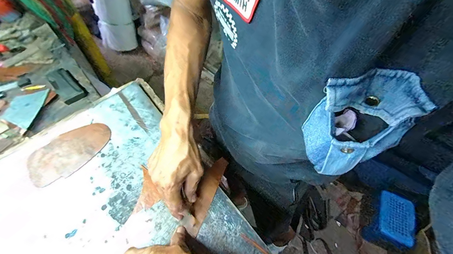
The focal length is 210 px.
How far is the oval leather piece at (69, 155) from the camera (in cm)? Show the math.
Edge pixels: (29, 177), (108, 127)
Real size ≈ 19.7 cm
Apparent size = √((108 − 29)² + (177 − 127)²) = 93 px
Distance = focal length × real size / apparent size = 210 × 19.7 / 93 = 44.5 cm
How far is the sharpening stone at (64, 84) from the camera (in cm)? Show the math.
Edge pixels: (53, 70), (78, 100)
Real size ≈ 11.0 cm
Apparent size = √((78 − 53)² + (100 − 70)²) = 39 px
Distance = focal length × real size / apparent size = 210 × 11.0 / 39 = 59.2 cm
